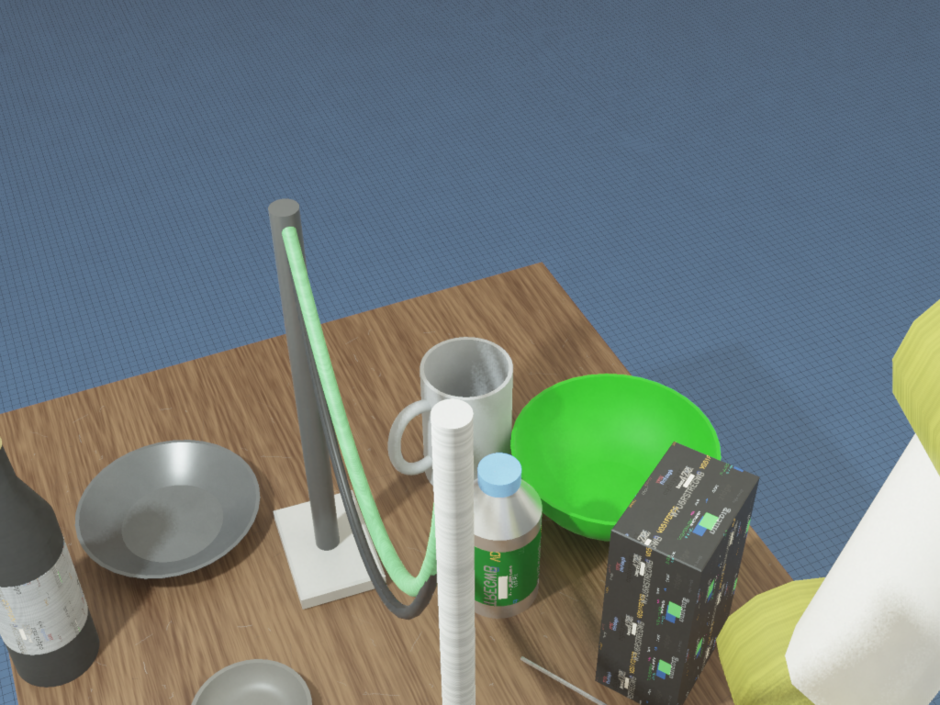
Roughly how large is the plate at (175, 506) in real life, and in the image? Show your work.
True size ≈ 14.2 cm
Endpoints: (76, 534), (258, 484)
Apparent size = sqrt((258 - 76)^2 + (534 - 484)^2) = 189 px
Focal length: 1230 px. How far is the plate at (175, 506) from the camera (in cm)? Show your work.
Depth = focal length * true size / apparent size = 1230 * 14.2 / 189 = 92.4 cm
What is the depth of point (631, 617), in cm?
80.6
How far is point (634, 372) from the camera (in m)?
2.04
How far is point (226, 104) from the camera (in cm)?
269.1
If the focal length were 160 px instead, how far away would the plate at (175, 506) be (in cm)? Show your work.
Depth = focal length * true size / apparent size = 160 * 14.2 / 189 = 12.0 cm
